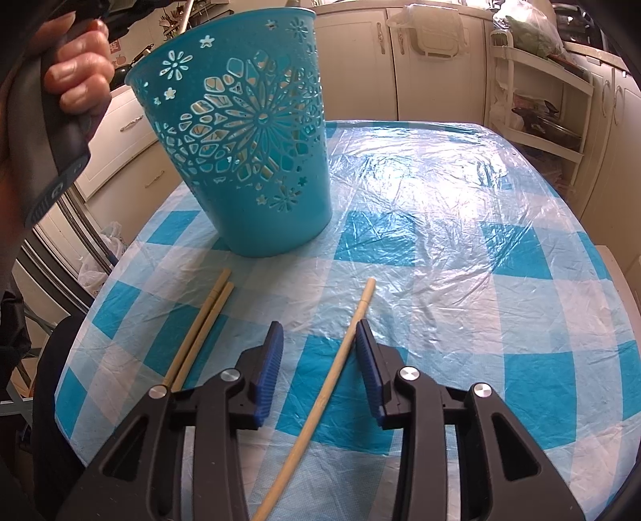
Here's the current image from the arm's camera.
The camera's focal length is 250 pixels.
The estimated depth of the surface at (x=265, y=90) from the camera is 0.094 m.
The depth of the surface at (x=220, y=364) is 0.128 m.
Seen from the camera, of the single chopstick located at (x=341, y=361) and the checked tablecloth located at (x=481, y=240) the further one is the checked tablecloth.
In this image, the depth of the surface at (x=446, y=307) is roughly 0.127 m.
